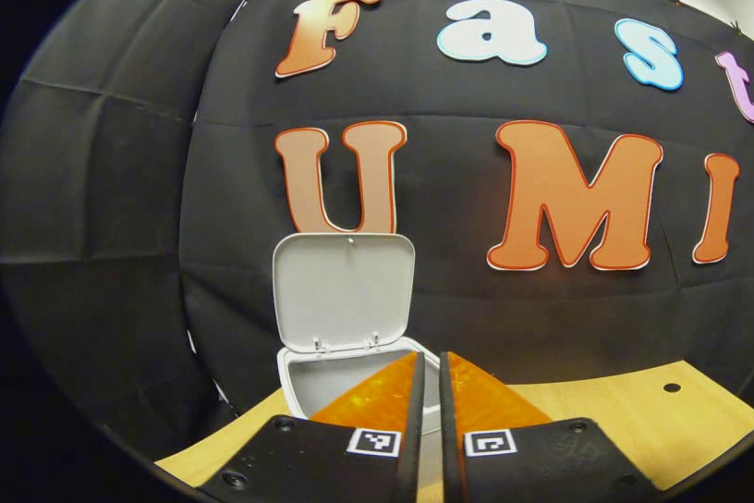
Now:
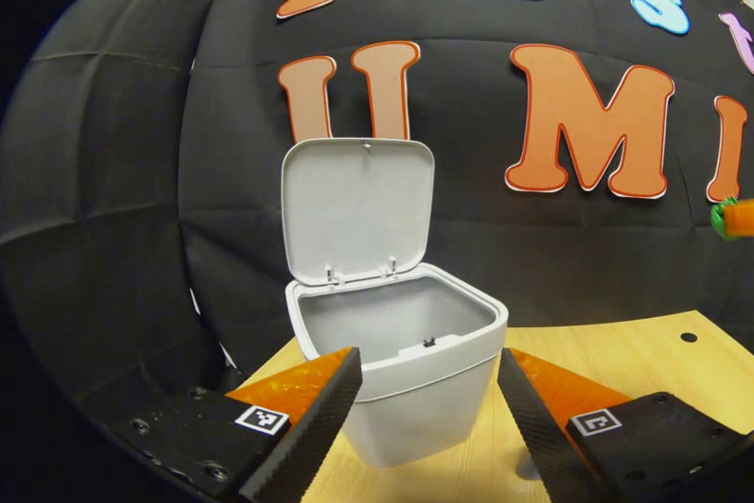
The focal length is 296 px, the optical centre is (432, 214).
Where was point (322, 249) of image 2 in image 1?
[310, 324]
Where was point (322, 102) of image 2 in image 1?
[316, 176]
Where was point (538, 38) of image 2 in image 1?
[525, 111]
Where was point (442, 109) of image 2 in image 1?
[428, 189]
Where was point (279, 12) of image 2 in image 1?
[278, 70]
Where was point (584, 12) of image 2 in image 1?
[574, 77]
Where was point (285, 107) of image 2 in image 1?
[282, 176]
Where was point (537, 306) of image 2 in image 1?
[520, 366]
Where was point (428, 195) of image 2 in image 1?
[408, 281]
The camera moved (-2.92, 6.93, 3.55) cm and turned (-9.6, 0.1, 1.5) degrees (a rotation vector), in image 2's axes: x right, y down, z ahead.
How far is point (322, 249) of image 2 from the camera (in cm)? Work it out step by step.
Match in image 1: (310, 324)
Lens distortion: too large to triangulate
Depth ≈ 36.3 cm
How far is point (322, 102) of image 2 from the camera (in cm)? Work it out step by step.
Match in image 1: (316, 176)
Lens distortion: too large to triangulate
Depth ≈ 53.0 cm
